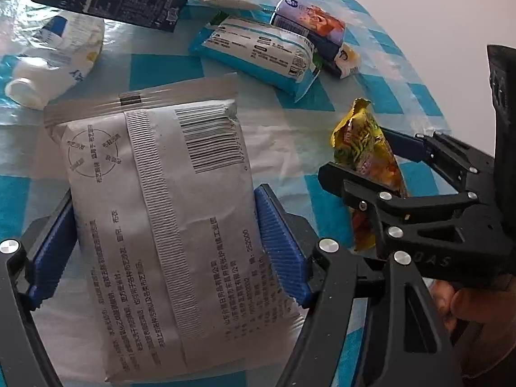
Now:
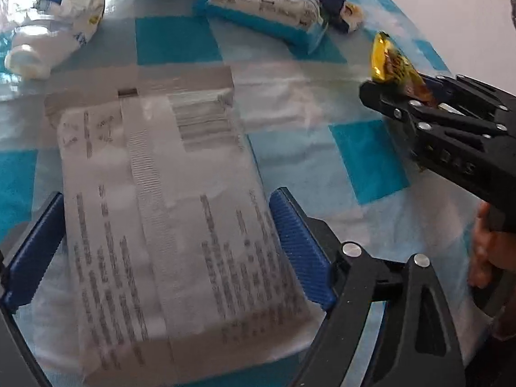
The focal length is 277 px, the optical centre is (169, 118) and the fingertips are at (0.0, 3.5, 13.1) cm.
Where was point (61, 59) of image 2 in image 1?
[57, 94]
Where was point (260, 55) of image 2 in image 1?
[248, 102]
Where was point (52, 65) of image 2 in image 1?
[49, 98]
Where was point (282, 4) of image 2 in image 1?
[274, 52]
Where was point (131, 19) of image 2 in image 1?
[128, 55]
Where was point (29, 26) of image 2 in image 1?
[30, 57]
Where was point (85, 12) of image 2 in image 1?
[83, 48]
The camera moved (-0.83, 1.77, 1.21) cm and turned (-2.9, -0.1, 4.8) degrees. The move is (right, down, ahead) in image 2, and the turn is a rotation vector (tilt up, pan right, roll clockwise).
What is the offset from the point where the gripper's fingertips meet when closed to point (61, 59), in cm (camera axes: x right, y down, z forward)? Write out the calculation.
Same point in image 1: (57, 94)
Lens distortion: too large to triangulate
Estimated depth ≈ 15.4 cm
Right of the camera ≈ -6.5 cm
Down from the camera ≈ -3.5 cm
Offset = (right, down, depth) - fingertips = (-6.5, -3.5, 15.4) - (0.0, 3.5, 13.1) = (-6.5, -7.0, 2.3) cm
Between the fingers? no
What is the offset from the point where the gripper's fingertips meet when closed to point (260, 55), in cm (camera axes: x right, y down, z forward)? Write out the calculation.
Same point in image 1: (248, 102)
Lens distortion: too large to triangulate
Estimated depth ≈ 18.6 cm
Right of the camera ≈ 6.5 cm
Down from the camera ≈ -4.5 cm
Offset = (right, down, depth) - fingertips = (6.5, -4.5, 18.6) - (0.0, 3.5, 13.1) = (6.5, -8.0, 5.5) cm
Between the fingers? no
